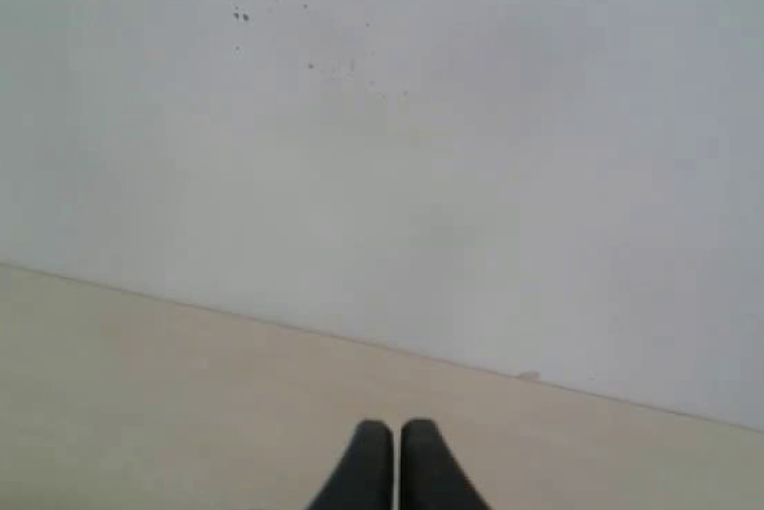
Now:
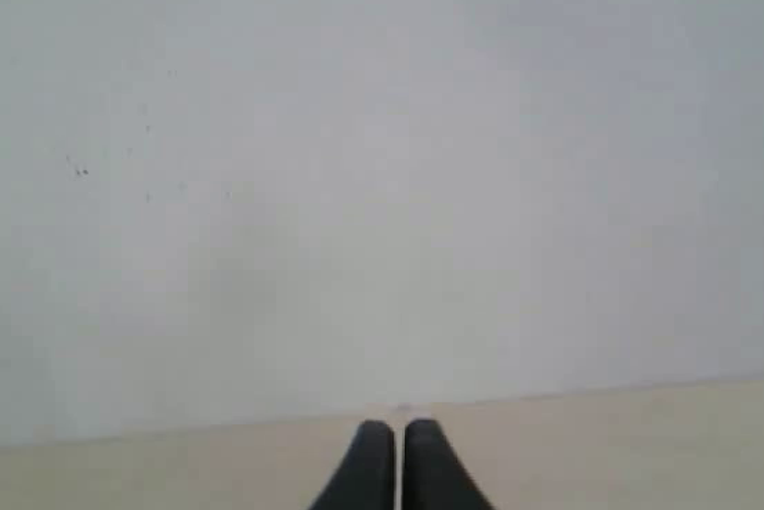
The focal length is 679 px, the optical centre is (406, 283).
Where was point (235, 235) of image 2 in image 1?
[403, 142]
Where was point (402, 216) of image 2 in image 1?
[615, 174]
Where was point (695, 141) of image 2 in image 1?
out of view
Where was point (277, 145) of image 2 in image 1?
[489, 49]
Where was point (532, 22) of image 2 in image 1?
out of view
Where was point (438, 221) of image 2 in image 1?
[659, 192]
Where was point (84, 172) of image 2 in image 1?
[247, 21]
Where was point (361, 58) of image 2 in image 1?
out of view
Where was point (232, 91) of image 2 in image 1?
out of view
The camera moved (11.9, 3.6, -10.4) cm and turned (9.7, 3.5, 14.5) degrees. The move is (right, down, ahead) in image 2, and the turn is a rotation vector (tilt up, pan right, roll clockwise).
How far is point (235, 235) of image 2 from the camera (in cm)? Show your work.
Match in image 1: (403, 142)
Lens distortion: small
Corrected for the turn = (403, 142) rotated by (-9.7, -3.5, -14.5) degrees = (342, 268)
Disparity in x = 342 − 235 = 107 px
Pixels from centre = 342 − 406 = -64 px
Depth = (focal length × move right − pixels from centre × move ahead) ÷ disparity = (679 × 11.9 − (-64) × (-10.4)) ÷ 107 = (8080.1 − 665.6) ÷ 107 = 7414.5 ÷ 107 = 69.3 cm
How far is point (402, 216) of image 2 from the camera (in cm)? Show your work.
Match in image 1: (615, 174)
Lens distortion: small
Corrected for the turn = (615, 174) rotated by (-9.7, -3.5, -14.5) degrees = (549, 248)
Disparity in x = 549 − 402 = 147 px
Pixels from centre = 549 − 406 = 143 px
Depth = (focal length × move right − pixels from centre × move ahead) ÷ disparity = (679 × 11.9 − 143 × (-10.4)) ÷ 147 = (8080.1 − (-1487.2)) ÷ 147 = 9567.3 ÷ 147 = 65.1 cm
